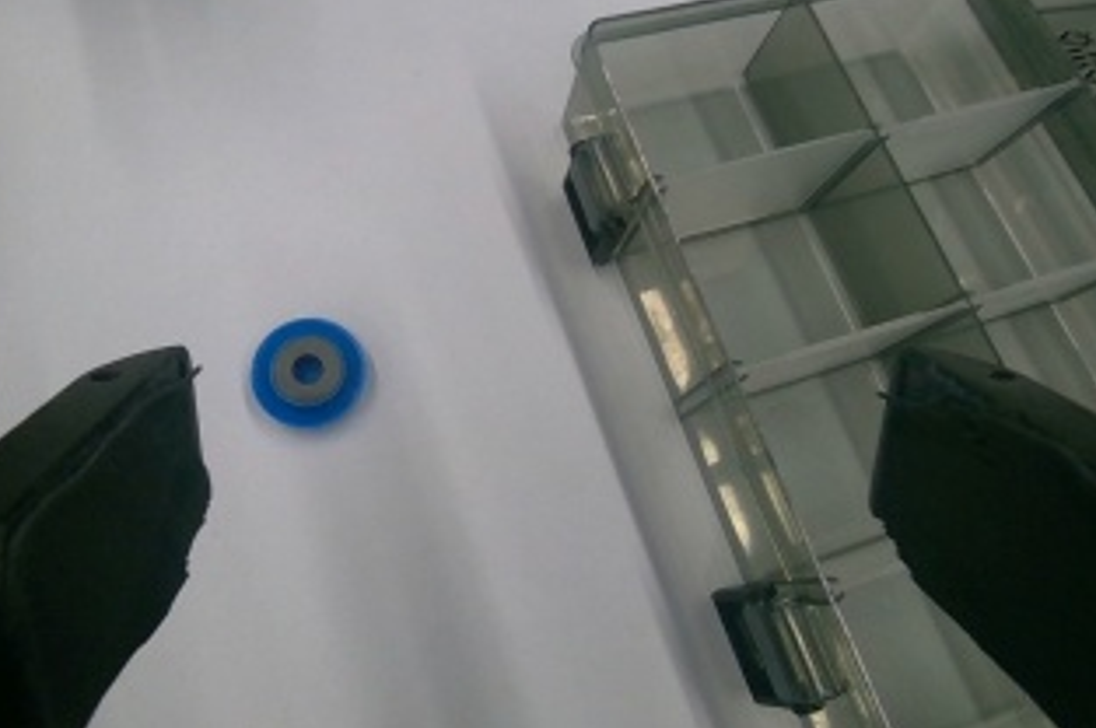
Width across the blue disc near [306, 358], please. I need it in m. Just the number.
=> 0.028
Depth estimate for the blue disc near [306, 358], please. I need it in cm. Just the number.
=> 19.6
